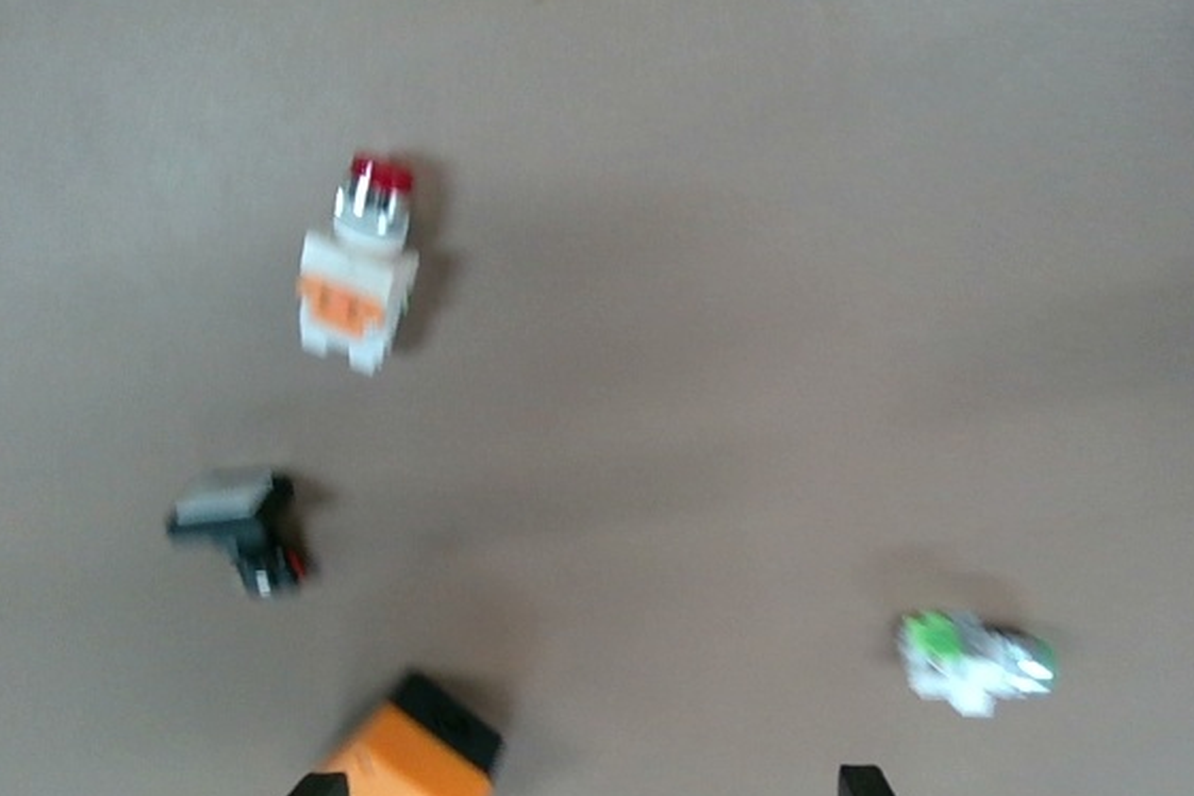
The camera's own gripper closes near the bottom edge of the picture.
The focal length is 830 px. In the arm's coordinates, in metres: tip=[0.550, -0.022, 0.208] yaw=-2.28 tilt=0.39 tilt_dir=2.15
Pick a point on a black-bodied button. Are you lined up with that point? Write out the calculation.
Black-bodied button: pixel (239, 531)
Spot straight below the gripper: (684, 389)
Error right in the image ≈ -0.202 m
Error up in the image ≈ -0.060 m
Image right, in the arm's axes = (cos(yaw), sin(yaw)) = (cos(-2.28), sin(-2.28)) = (-0.651, -0.759)
Image up, in the arm's axes = (-sin(yaw), cos(yaw)) = (0.759, -0.651)
Move = error right × image right + error up × image up = -0.202 × (-0.651, -0.759) + (-0.060) × (0.759, -0.651) = (0.086, 0.192) m
Target = tip + move = (0.550, -0.022) + (0.086, 0.192) = (0.636, 0.170) m
Length of the move = √(0.086² + 0.192²) = 0.210 m
Lined up (within 0.02 m)? 0.210 ≥ 0.02, so no
